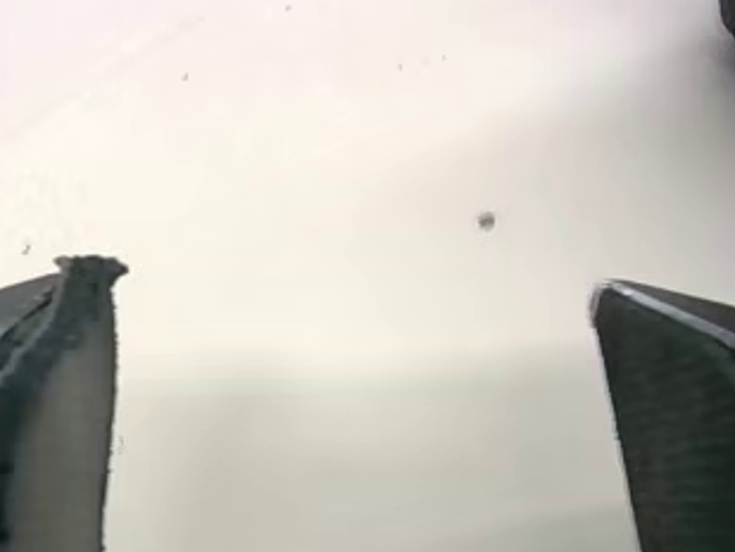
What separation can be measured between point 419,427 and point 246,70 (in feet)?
0.398

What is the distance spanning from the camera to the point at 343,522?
0.358ft

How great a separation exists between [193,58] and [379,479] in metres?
0.145

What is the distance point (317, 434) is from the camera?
4.72 inches

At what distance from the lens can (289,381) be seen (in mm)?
129

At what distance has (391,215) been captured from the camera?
157mm

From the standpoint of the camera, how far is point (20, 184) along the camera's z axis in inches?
8.17

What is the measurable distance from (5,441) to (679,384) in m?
0.056

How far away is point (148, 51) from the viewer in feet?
0.784

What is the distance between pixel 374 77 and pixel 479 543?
0.115 m

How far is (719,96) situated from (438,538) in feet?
0.290

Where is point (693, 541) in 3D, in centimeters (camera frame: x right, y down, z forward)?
(2.7, 2.2, 7.8)

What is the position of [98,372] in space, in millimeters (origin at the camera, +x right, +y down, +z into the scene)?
(-25, 9, 86)

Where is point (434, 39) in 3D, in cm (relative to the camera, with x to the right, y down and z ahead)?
(1.3, -4.8, 19.5)

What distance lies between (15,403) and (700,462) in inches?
2.15

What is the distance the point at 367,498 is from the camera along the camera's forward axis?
11.1 cm

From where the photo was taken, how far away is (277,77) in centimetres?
20.6

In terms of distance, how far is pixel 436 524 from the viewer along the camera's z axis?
4.14 inches
